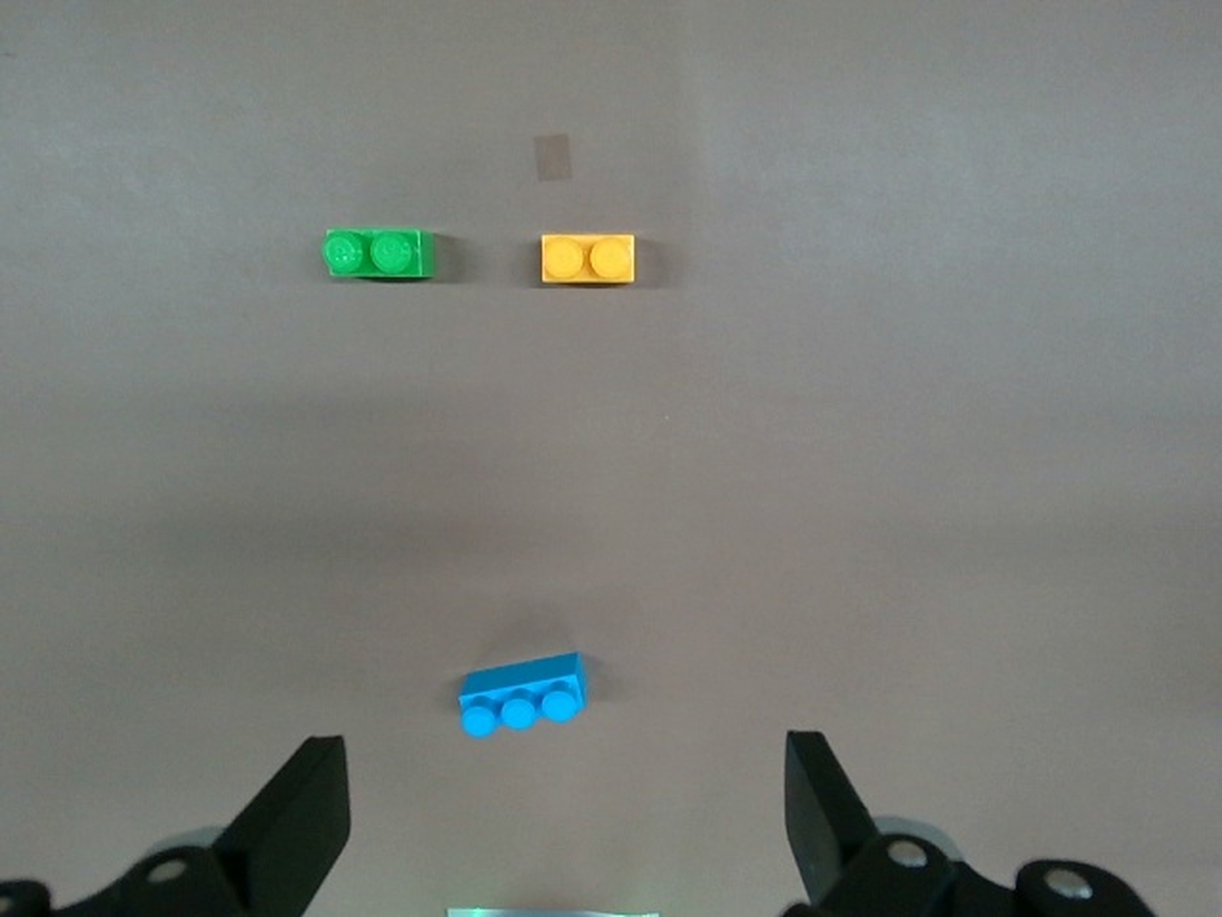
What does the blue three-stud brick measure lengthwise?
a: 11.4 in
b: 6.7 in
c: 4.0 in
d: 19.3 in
c
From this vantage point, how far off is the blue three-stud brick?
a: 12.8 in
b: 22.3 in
b
